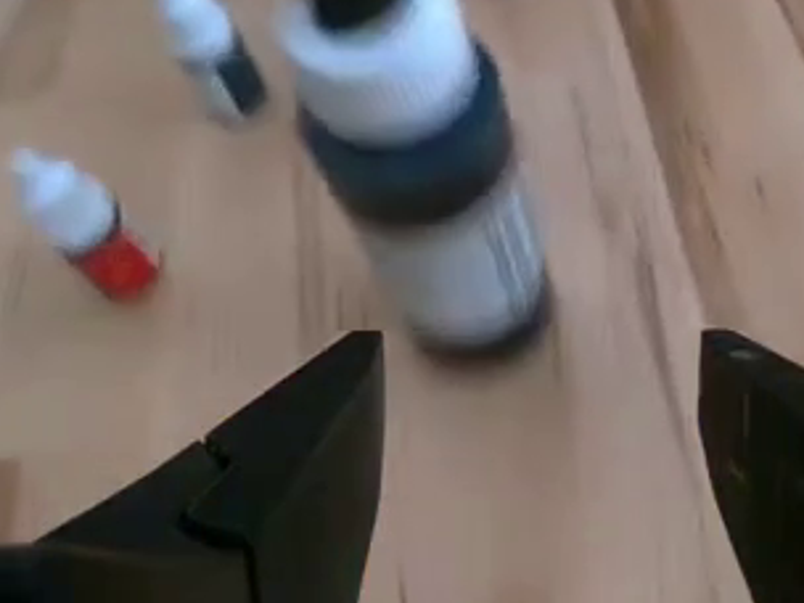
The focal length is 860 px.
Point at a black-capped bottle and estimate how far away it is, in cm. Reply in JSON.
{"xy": [403, 160], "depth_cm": 13.1}
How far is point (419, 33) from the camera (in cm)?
12.2
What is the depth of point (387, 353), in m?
0.203
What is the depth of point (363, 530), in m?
0.092
